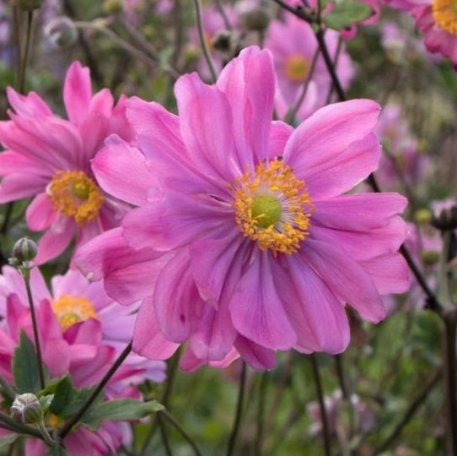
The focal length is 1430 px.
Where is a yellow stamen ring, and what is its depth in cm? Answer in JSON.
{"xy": [272, 208], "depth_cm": 29.7}
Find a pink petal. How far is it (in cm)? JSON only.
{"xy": [250, 102], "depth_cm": 29.2}
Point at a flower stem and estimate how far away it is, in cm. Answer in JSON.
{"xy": [34, 325], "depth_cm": 29.8}
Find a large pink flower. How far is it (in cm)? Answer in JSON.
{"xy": [250, 222], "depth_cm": 29.6}
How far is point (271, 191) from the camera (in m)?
0.297
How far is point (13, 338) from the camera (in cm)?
31.1
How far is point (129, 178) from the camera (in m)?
0.281
